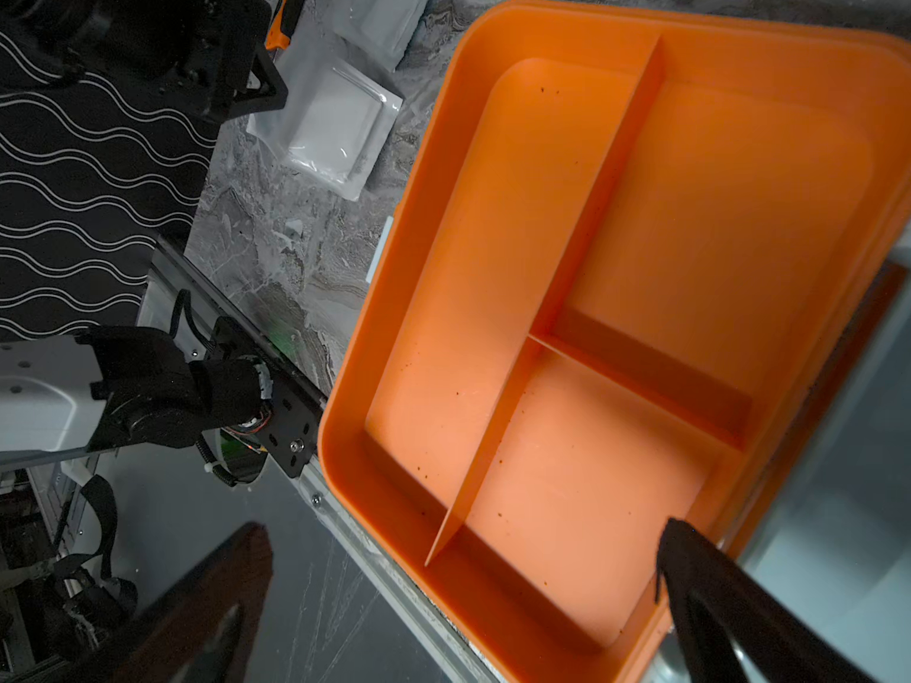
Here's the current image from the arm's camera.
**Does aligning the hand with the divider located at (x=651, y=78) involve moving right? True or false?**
true

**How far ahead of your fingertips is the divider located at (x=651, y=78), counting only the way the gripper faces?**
4.0 inches

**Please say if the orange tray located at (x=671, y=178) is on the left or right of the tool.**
right

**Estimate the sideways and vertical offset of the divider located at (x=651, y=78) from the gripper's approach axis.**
right: 2.5 inches, up: 3.8 inches

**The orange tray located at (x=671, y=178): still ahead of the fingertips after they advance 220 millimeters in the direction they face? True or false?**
false

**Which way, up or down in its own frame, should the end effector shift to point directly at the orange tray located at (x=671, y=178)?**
up

